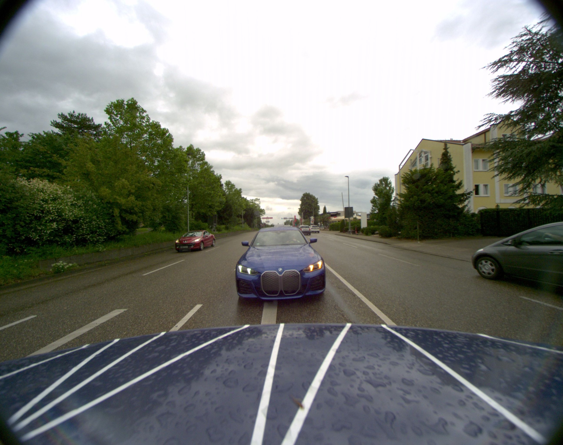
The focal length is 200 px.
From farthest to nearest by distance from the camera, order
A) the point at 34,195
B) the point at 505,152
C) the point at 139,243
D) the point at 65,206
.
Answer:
the point at 139,243 → the point at 505,152 → the point at 65,206 → the point at 34,195

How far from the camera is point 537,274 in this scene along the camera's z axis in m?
4.28

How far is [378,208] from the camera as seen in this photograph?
42.8 m

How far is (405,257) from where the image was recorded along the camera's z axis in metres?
9.58

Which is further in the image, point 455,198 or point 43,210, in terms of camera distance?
point 455,198

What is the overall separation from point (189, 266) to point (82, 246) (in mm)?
5686

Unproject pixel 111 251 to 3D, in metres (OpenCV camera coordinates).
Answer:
(-8.95, 1.40, 10.33)

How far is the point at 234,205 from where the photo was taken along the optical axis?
37439 millimetres

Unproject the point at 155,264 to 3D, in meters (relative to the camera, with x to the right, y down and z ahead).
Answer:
(-6.09, 1.92, 9.46)

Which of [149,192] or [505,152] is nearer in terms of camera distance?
[505,152]

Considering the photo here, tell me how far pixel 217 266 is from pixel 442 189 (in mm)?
16396

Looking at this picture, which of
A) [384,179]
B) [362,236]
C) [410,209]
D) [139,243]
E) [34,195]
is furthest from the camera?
[384,179]

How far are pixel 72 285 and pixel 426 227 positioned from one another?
19901mm

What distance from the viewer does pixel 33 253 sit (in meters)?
7.49

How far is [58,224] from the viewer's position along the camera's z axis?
850cm

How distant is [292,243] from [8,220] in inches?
370

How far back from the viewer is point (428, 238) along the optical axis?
15250 millimetres

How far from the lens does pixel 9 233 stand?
6.58m

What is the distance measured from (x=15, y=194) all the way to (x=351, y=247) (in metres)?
15.8

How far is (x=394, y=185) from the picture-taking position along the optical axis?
43182mm

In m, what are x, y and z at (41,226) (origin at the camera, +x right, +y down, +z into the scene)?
(-9.21, 0.07, 7.55)

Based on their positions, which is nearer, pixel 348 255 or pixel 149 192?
pixel 348 255

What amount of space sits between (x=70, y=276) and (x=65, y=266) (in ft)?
1.53
